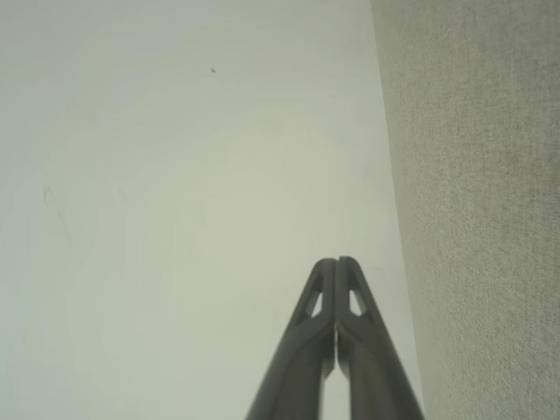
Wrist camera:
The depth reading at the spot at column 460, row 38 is 18 cm.
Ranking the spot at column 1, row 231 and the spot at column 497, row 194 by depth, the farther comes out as the spot at column 1, row 231.
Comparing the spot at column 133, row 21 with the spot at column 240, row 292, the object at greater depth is the spot at column 240, row 292.
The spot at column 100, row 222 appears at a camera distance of 62 cm.
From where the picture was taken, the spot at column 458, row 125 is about 20 cm away.
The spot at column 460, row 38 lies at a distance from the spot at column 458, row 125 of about 4 cm.
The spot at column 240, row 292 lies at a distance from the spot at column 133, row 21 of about 44 cm.
